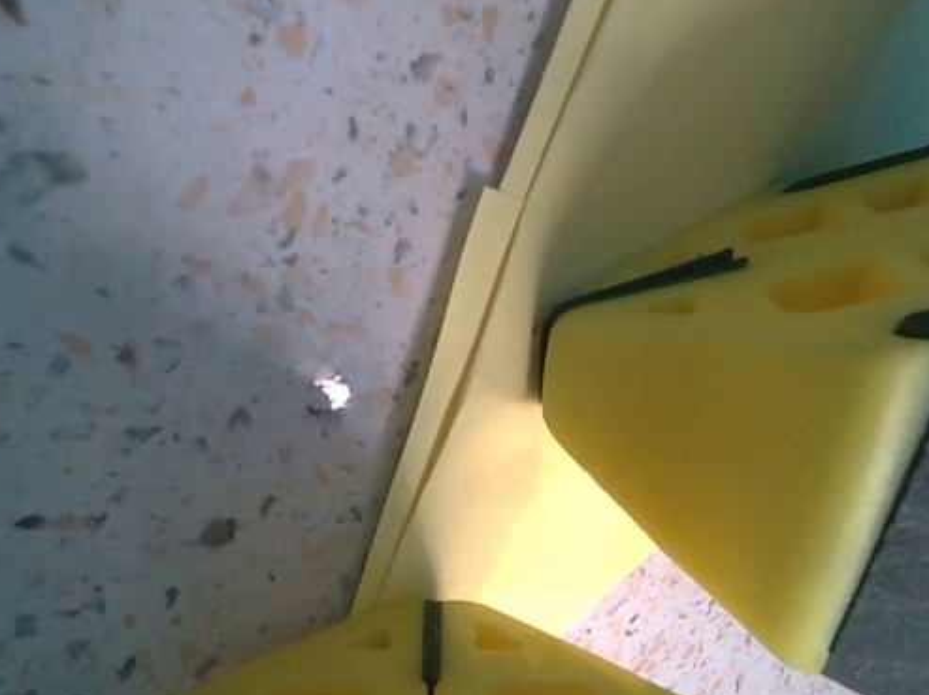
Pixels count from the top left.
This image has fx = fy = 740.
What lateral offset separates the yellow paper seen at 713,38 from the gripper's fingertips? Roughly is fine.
right 0.03 meters
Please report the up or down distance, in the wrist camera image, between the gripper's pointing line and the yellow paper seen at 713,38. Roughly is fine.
up 0.07 meters
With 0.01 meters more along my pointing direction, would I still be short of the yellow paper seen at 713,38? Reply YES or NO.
YES
